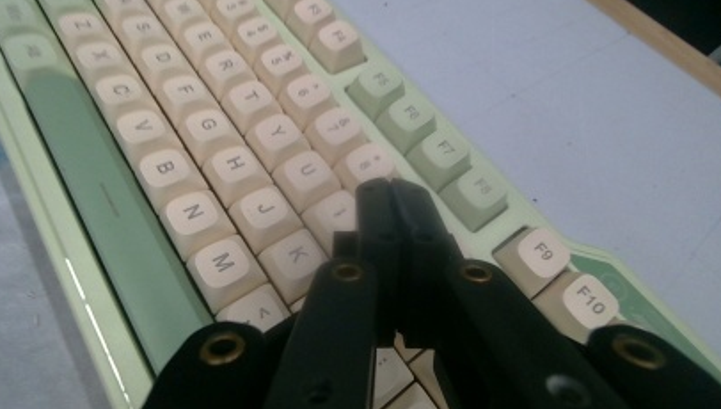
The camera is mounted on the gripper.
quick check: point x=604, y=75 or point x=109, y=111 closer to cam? point x=109, y=111
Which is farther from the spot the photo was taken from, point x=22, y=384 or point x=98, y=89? point x=98, y=89
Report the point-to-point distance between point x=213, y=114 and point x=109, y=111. 3.4cm
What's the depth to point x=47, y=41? 13.8cm
